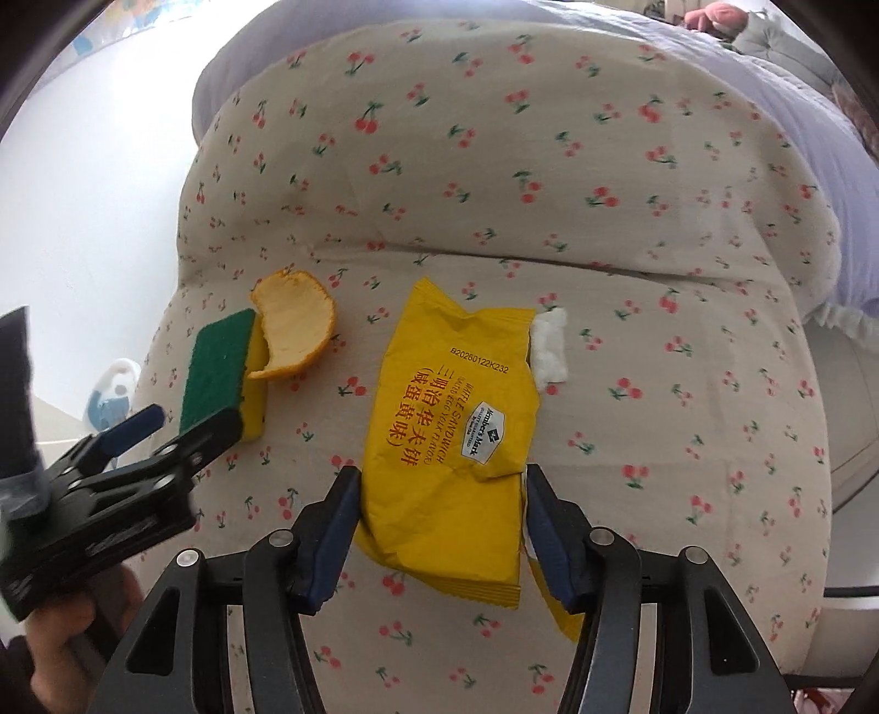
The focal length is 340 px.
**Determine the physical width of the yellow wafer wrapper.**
5.7 cm.

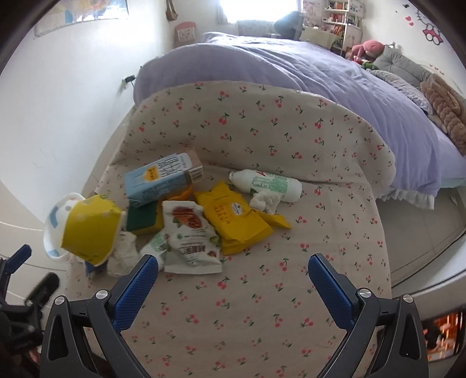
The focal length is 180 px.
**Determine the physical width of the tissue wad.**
3.9 cm.

